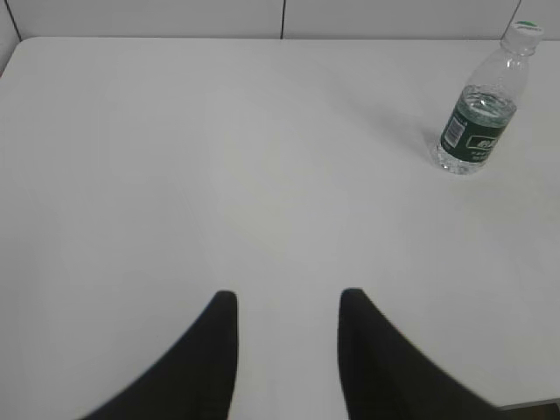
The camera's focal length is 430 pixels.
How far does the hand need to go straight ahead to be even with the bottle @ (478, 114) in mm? 360mm
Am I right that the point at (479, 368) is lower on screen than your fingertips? yes
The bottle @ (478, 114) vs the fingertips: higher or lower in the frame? higher
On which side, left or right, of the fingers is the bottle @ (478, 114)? right
